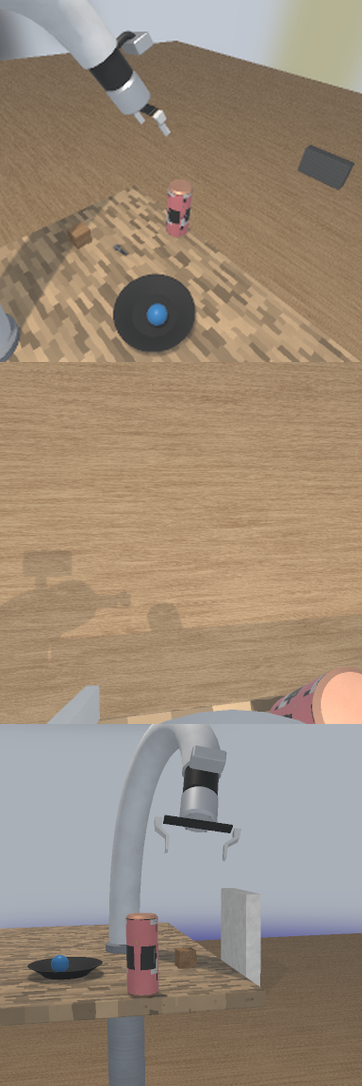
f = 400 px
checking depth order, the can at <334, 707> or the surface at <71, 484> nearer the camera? the can at <334, 707>
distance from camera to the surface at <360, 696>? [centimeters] 23 centimeters
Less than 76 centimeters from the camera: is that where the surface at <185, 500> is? no
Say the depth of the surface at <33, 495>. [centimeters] 133 centimeters
